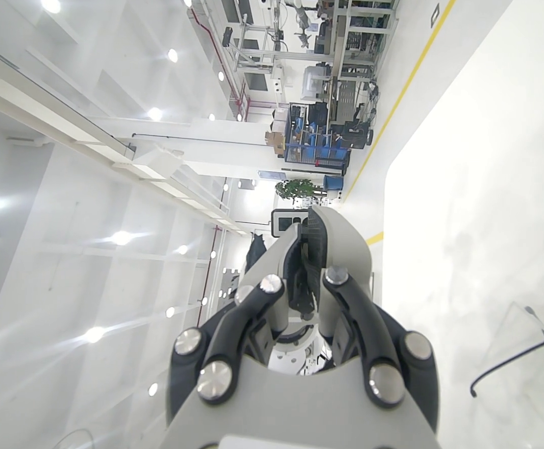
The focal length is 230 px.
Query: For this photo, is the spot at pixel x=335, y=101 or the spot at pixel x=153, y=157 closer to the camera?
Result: That's the spot at pixel x=335, y=101.
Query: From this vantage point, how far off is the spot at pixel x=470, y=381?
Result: Estimated at 0.7 ft.
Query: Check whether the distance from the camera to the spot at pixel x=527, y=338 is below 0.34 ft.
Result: No.
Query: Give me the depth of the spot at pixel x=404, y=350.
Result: 0.2 ft from the camera.
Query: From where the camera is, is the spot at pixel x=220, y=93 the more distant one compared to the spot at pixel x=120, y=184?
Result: Yes.
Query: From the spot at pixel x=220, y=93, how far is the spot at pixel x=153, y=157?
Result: It comes to 10.0 ft.
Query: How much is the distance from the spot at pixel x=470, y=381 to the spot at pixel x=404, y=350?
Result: Estimated: 0.9 ft.
